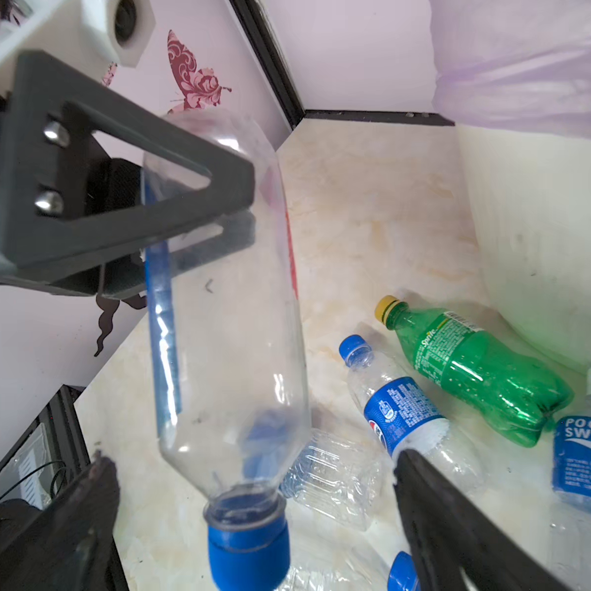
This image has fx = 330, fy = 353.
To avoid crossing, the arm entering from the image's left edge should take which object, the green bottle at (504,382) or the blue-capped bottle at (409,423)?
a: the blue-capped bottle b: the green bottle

a

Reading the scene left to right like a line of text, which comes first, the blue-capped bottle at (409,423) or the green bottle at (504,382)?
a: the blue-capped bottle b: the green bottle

a

